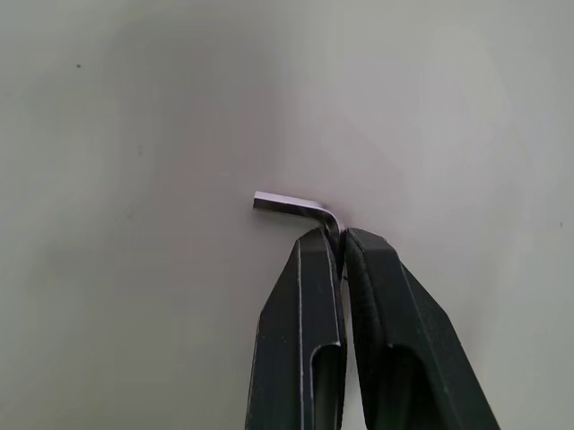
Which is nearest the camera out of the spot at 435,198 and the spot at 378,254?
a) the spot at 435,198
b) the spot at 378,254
b)
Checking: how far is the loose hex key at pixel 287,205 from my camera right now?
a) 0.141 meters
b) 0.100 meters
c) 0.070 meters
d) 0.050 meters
b)
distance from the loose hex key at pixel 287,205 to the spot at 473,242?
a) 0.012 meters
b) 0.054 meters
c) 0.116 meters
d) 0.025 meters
b)
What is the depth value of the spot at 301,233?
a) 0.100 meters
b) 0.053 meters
a)
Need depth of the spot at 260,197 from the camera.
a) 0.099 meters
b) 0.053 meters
a)
